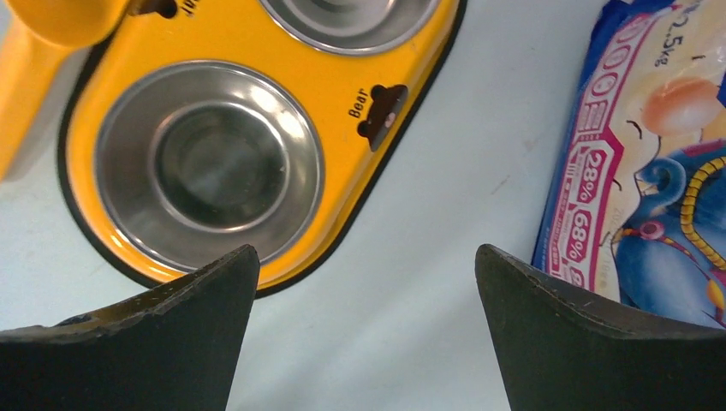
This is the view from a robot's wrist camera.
Question: Estimate how much forward motion is left before the fingertips draw even with the handle. Use cm.
Answer: around 11.4 cm

Question: Find the left/right offset of the steel bowl near [210, 153] relative to the tips of the gripper. Use cm.
Answer: left 11.4 cm

Question: In this wrist-cam shot, is the handle on the left or the right side of the fingers?
Answer: left

Question: From the jaws, how far left or right is the scoop? Use cm.
Answer: left 17.6 cm

